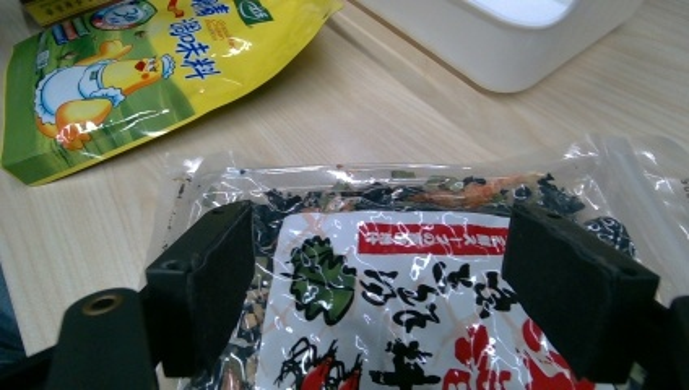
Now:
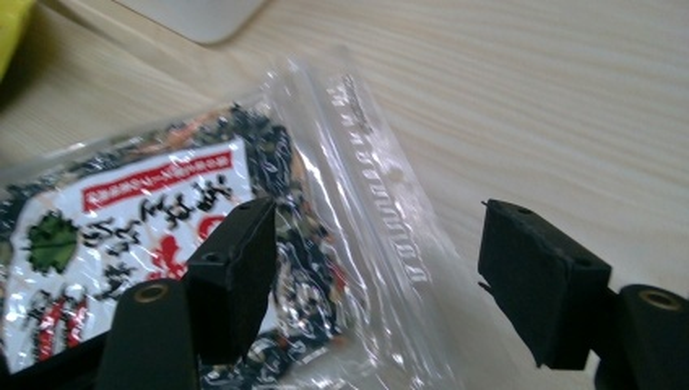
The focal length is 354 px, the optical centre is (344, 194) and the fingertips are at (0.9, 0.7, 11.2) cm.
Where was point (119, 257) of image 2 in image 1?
[409, 331]
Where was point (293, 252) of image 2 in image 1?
out of view
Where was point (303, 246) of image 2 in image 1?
out of view
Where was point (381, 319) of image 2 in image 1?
out of view
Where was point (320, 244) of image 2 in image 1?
out of view
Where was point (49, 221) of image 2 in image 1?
[317, 250]
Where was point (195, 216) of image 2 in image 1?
[517, 312]
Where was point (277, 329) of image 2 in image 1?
out of view
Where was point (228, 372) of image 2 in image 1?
out of view
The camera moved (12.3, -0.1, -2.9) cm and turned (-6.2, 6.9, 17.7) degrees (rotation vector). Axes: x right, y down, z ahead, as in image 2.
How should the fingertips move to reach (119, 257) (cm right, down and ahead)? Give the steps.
Match in image 1: (409, 331)
Lens distortion: small
With the camera's turn undone = (409, 331) rotated by (6.2, -6.9, -17.7) degrees = (396, 269)
Disparity in x = 396 − 119 = 277 px
Pixels from centre = 396 − 344 = 52 px
Depth = (focal length × move right − pixels from centre × move ahead) / disparity = (354 × 12.3 − 52 × (-2.9)) / 277 = (4354.2 − (-150.8)) / 277 = 4505 / 277 = 16.3 cm
Right of the camera = (x − centre x) × depth / focal length = (119 − 344) × 16.3 / 354 = -10.4 cm
Down from the camera = (y − centre y) × depth / focal length = (257 − 194) × 16.3 / 354 = 2.9 cm
From the fingertips = (right, down, depth) − fingertips = (-10.4, 2.9, 16.3) − (0.9, 0.7, 11.2) = (-11.3, 2.2, 5.1) cm
Would the fingertips close on that exact spot? no
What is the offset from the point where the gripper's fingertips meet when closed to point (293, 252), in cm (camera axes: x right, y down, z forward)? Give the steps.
Match in image 1: out of view, so can't triangulate
Estimated depth ≈ 15.8 cm
Right of the camera = (x − centre x) × depth / focal length = (293 − 344) × 15.8 / 354 = -2.3 cm
Down from the camera = (y − centre y) × depth / focal length = (252 − 194) × 15.8 / 354 = 2.6 cm
From the fingertips = (right, down, depth) − fingertips = (-2.3, 2.6, 15.8) − (0.9, 0.7, 11.2) = (-3.2, 1.9, 4.6) cm
Would the fingertips close on that exact spot? no
